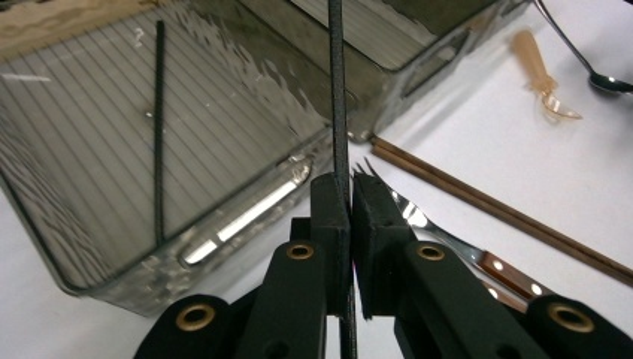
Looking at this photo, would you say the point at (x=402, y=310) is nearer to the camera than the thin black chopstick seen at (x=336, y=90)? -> yes
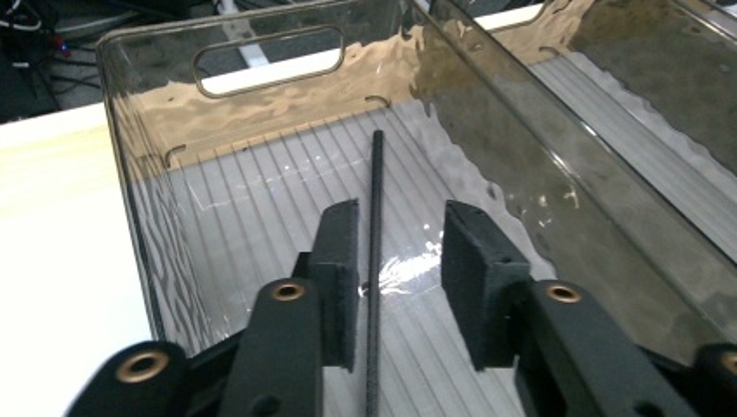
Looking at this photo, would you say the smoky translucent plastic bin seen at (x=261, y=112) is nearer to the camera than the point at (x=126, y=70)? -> no
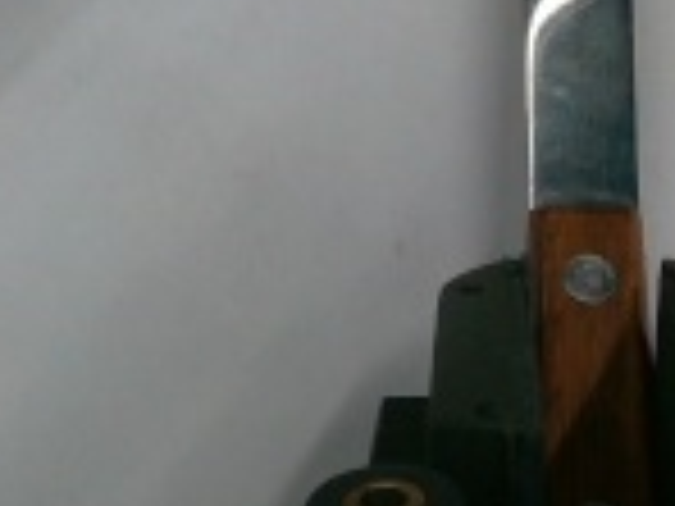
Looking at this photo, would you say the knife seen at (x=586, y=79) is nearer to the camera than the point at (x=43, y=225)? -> yes
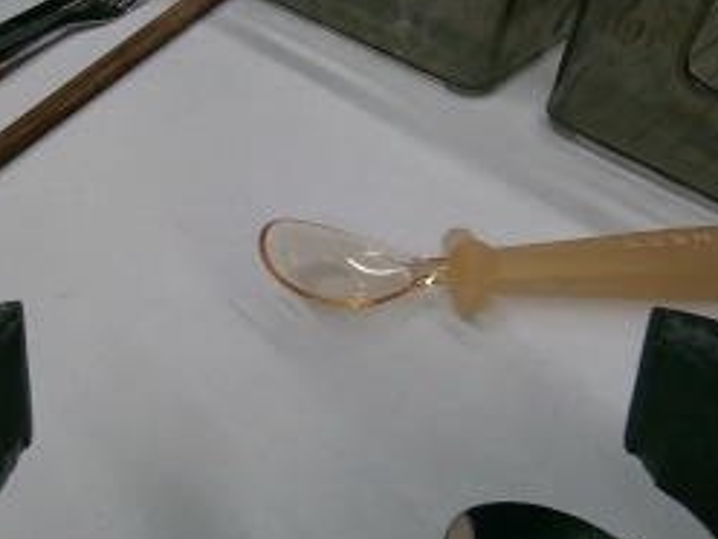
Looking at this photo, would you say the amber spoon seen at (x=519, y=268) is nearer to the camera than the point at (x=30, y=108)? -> yes
